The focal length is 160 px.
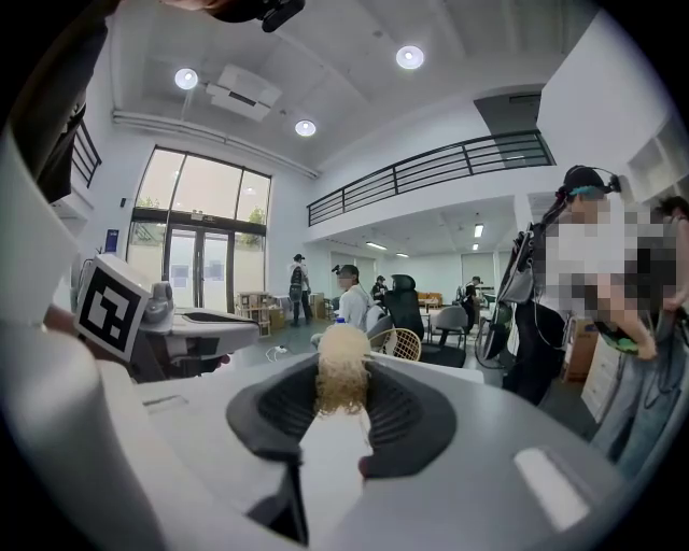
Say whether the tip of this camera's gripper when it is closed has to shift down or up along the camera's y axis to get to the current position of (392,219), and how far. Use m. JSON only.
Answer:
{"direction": "up", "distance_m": 1.247}

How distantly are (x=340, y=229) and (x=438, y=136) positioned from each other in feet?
10.67

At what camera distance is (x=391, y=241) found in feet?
18.56

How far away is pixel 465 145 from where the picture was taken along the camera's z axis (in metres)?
2.23

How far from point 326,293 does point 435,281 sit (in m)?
4.72

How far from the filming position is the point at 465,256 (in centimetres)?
604.0

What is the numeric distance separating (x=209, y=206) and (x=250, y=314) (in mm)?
3214

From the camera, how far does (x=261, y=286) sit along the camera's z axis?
433.4 centimetres

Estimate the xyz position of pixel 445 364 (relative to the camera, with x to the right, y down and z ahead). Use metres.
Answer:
(0.788, 0.698, 1.066)

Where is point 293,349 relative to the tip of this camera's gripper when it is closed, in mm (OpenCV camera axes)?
(-863, 1183, 2416)

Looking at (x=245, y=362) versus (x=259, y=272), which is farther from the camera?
(x=259, y=272)

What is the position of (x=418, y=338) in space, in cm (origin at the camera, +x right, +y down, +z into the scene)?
(47.9, 41.1, 97.1)

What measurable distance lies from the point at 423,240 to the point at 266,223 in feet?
16.88

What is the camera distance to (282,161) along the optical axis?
4.34 meters

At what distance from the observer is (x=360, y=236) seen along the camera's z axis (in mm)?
5330

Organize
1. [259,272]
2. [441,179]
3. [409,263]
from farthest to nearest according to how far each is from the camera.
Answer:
[409,263] > [259,272] > [441,179]

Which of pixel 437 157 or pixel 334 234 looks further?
pixel 334 234

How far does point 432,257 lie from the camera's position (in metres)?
6.63

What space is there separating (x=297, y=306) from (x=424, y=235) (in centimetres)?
434.1

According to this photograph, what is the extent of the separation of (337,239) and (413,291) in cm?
458.6

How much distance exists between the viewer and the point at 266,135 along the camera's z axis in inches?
141.12

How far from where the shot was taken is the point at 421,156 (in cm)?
283.8

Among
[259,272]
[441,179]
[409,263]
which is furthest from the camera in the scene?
[409,263]

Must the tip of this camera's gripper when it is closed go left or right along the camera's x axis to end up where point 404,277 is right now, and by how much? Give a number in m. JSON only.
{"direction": "right", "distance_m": 0.579}

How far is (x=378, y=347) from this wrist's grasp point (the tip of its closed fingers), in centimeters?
136.5

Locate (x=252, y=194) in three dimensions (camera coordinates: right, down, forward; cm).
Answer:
(-279.9, -247.0, 420.7)
